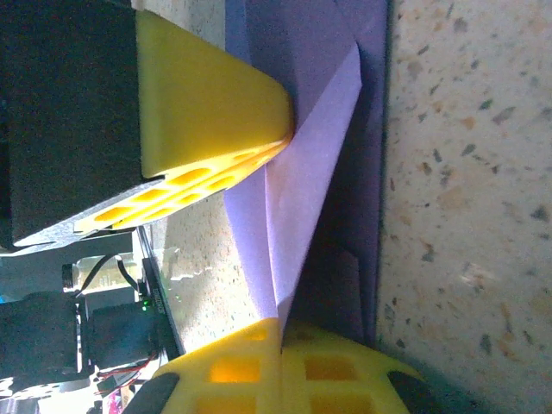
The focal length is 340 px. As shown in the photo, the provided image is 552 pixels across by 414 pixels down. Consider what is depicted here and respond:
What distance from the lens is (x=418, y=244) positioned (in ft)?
0.215

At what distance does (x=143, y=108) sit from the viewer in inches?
2.69

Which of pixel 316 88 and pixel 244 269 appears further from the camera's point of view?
pixel 244 269

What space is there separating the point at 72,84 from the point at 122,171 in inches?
0.84

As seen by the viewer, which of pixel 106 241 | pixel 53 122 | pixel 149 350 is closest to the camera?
pixel 53 122

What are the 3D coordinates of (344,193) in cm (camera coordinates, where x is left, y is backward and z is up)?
(-1.6, -8.3, 0.4)

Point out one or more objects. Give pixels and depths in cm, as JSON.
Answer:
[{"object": "paper", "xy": [302, 190], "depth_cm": 8.6}]

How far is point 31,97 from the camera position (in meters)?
0.071

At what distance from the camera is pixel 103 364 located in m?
0.324

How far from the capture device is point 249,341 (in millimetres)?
76

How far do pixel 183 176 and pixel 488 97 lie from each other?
0.215ft

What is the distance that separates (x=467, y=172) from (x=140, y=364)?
37.7cm

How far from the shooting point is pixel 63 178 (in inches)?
2.77

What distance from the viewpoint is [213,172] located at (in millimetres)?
88

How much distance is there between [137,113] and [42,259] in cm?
64.2

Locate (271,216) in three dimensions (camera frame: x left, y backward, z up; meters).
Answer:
(0.002, -0.097, -0.002)

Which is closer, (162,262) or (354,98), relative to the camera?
(354,98)

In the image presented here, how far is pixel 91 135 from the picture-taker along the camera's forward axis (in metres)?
0.069
